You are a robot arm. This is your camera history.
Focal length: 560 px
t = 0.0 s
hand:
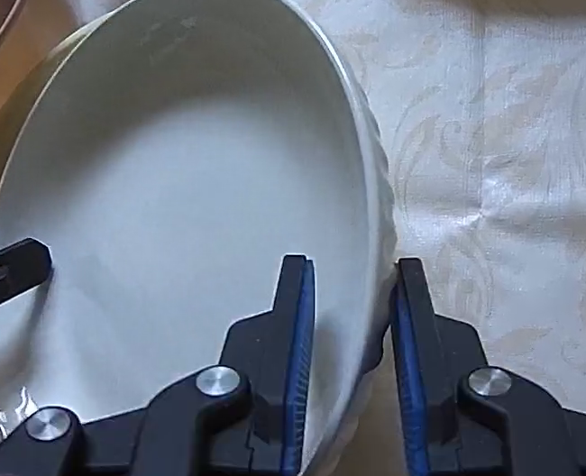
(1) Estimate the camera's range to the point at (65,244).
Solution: 20 cm
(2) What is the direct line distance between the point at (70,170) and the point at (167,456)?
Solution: 16 cm
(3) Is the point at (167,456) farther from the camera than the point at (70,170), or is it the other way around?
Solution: the point at (70,170)
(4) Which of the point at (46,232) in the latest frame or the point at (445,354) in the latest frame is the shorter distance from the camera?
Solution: the point at (445,354) in the latest frame
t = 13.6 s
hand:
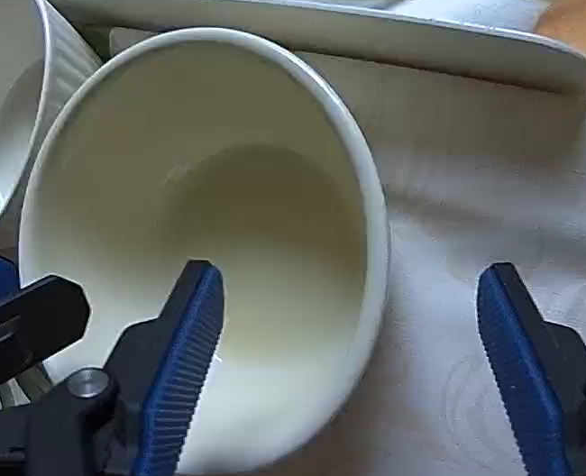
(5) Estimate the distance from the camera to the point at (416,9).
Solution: 33 cm
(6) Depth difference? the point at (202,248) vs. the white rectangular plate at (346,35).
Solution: 3 cm
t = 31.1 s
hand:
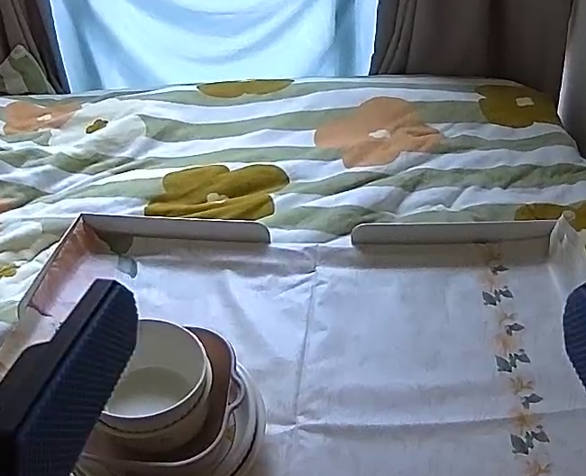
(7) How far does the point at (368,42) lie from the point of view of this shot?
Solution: 163 cm
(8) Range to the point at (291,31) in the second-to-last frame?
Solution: 16 cm
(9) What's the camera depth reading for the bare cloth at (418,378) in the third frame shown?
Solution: 52 cm
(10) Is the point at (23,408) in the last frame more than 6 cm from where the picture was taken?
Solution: yes
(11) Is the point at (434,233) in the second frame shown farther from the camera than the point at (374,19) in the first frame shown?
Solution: no
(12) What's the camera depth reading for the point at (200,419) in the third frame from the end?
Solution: 8 cm
